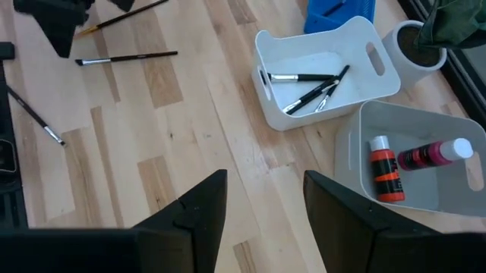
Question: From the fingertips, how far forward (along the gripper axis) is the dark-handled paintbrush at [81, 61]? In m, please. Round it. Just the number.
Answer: 0.30

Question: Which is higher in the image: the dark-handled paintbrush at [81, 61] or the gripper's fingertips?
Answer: the dark-handled paintbrush at [81, 61]

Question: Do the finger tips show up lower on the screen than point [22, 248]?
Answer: no

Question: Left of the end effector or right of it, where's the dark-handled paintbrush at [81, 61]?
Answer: left

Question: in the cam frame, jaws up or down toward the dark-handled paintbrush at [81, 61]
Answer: up

